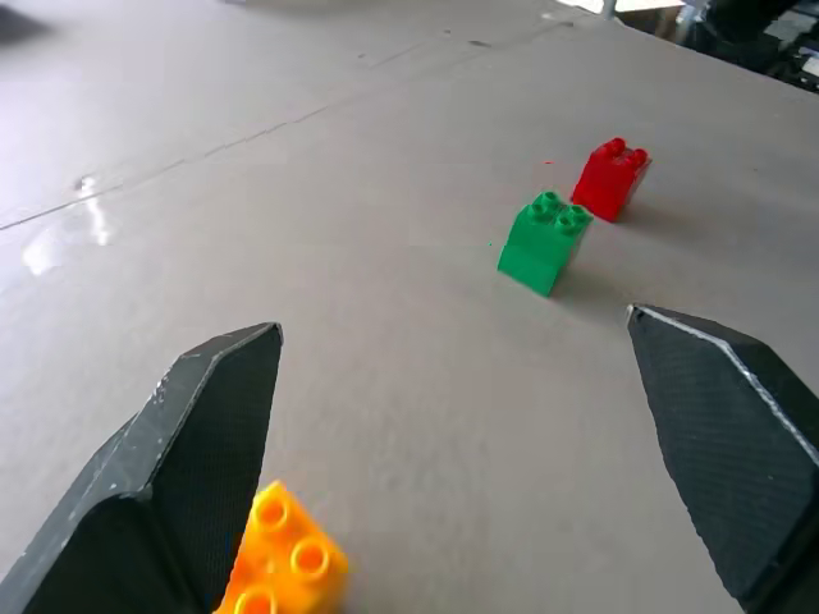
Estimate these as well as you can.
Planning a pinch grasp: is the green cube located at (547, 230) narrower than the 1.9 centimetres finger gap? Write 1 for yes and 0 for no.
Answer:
0
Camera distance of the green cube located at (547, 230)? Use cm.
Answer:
~24.5 centimetres.
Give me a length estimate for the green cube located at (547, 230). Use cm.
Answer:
~4.6 centimetres.
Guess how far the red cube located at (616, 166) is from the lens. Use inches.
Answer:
~11.8 inches.
